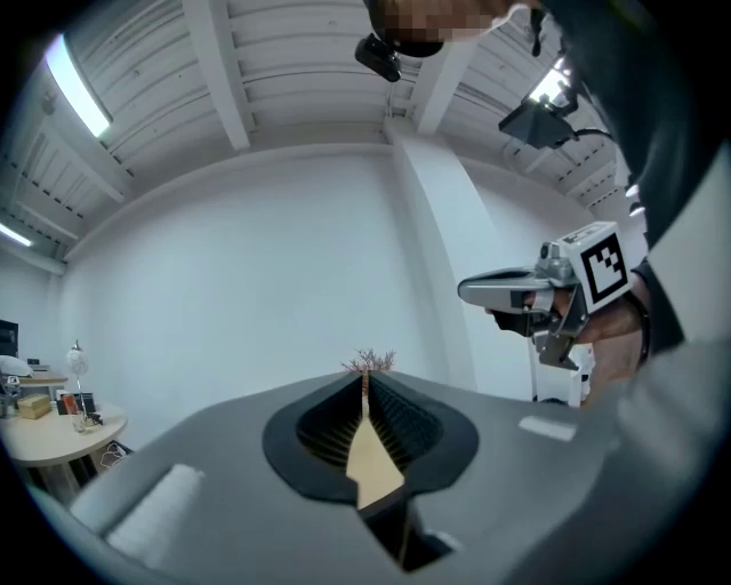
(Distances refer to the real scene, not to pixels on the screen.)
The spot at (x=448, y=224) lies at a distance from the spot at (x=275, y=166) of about 1.515 m.
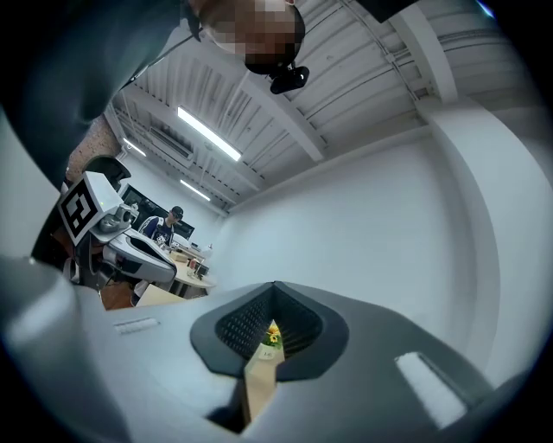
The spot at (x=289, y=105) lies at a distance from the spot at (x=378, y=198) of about 1.474 m.
